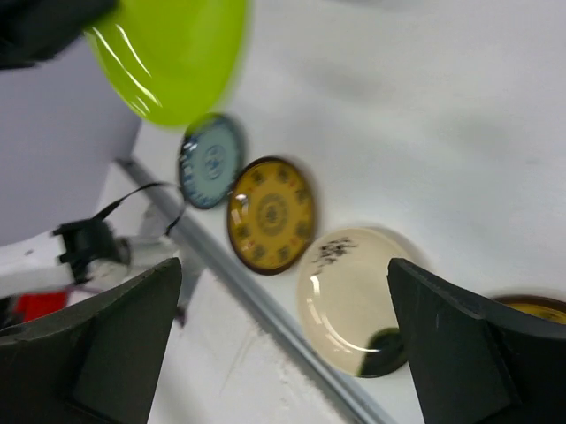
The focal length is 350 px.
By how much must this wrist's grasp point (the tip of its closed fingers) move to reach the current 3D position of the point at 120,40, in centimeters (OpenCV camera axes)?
(-10.8, -13.9, 7.9)

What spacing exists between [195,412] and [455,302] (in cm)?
54.3

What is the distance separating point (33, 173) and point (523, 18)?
78.1 centimetres

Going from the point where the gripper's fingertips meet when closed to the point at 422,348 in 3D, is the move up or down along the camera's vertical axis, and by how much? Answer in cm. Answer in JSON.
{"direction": "down", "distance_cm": 2.1}

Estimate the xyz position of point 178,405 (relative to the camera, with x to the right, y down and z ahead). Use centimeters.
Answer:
(-17.6, 30.8, 55.6)

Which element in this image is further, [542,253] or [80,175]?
[80,175]

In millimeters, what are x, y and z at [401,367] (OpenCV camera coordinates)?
(110, 148, 333)

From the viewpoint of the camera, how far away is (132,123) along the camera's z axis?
28.54 inches

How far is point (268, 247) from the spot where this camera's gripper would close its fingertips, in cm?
30.0

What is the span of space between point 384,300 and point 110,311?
0.984ft

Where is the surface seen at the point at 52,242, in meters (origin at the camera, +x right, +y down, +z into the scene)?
(-0.306, 0.037, 0.449)

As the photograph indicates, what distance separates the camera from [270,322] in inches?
17.51

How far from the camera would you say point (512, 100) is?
0.941 ft

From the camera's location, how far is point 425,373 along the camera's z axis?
0.364ft

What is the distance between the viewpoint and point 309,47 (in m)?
0.427

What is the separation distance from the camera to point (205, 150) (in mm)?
542

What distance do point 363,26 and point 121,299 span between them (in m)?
0.388

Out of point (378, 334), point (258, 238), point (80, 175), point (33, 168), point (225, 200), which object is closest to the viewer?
point (378, 334)

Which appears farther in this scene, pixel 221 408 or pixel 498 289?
pixel 221 408

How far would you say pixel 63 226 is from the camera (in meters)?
0.468

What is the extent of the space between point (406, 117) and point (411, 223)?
0.107 metres

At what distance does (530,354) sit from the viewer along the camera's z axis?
0.207ft

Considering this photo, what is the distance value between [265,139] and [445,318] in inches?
15.72

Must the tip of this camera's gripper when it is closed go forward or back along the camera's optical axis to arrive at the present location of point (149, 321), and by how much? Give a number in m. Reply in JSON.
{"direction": "back", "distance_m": 0.034}

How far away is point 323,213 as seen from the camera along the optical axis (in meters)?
0.401

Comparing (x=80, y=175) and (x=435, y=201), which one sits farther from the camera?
(x=80, y=175)

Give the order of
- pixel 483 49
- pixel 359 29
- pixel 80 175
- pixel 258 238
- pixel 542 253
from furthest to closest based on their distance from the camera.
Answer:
pixel 80 175 → pixel 258 238 → pixel 359 29 → pixel 483 49 → pixel 542 253
